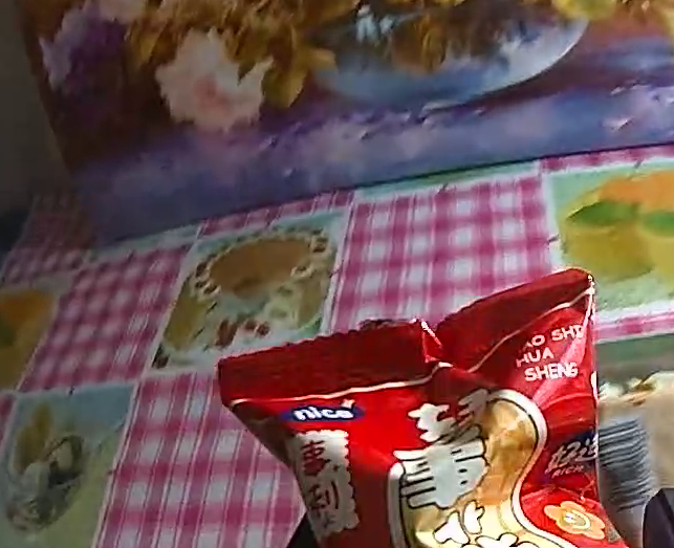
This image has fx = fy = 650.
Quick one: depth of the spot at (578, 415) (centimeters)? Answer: around 9.5 cm
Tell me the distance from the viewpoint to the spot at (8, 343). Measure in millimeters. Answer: around 480 mm
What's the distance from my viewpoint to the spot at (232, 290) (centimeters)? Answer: around 41.0 cm
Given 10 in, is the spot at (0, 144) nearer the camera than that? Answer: no
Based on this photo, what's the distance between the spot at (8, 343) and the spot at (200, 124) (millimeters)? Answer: around 236 mm
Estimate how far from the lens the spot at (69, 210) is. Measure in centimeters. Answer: around 60.0 cm
